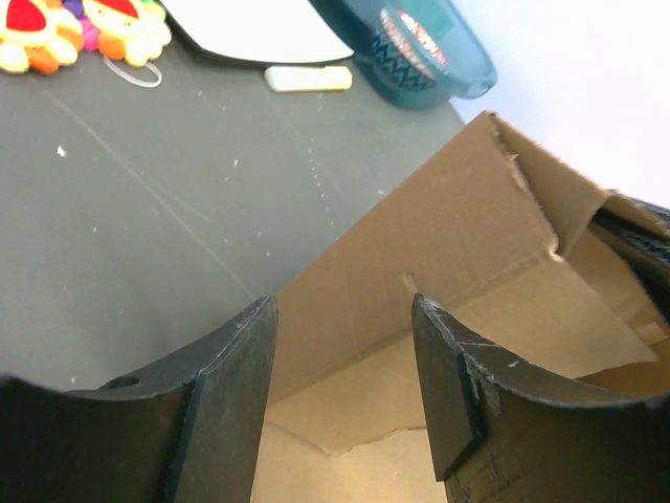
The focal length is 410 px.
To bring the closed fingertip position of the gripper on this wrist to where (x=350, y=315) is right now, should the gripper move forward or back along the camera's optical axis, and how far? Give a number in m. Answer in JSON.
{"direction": "forward", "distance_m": 0.033}

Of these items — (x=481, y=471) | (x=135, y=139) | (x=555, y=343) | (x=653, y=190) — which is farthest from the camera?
(x=653, y=190)

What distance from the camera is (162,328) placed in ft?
0.73

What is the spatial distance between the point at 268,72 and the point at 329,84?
0.08 meters

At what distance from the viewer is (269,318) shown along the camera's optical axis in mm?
137

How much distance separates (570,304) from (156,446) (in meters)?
0.13

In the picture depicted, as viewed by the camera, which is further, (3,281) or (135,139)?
(135,139)

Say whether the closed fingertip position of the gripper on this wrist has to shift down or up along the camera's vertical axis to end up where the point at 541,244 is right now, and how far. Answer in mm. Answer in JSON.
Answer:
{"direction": "up", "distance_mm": 21}

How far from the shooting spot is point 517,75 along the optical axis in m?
0.65

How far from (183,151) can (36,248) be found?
4.57 inches

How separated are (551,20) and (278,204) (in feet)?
1.81

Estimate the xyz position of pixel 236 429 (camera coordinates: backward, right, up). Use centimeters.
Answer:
(-9.6, -2.5, -4.2)

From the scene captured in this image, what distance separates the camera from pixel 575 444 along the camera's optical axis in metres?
0.05

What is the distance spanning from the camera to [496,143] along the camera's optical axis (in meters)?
0.15

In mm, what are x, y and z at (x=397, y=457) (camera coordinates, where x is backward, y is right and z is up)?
(-276, 39, -139)

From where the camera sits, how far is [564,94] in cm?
61.6

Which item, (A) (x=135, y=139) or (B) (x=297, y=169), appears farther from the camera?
(B) (x=297, y=169)

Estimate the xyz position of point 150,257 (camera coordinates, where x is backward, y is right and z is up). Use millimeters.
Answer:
(-235, -110, -3)

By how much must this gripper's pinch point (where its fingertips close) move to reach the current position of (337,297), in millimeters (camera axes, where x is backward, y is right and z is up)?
(-44, -2, -2)

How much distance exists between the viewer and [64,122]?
23.9cm

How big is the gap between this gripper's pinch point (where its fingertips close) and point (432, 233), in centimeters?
4.5

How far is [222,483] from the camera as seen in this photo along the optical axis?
0.283ft

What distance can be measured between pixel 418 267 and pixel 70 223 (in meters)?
0.18

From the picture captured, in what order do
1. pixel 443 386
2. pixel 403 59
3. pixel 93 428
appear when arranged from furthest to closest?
pixel 403 59 → pixel 443 386 → pixel 93 428

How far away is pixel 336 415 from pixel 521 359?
0.14 metres

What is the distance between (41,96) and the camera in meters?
0.24

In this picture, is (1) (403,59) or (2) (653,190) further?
(2) (653,190)
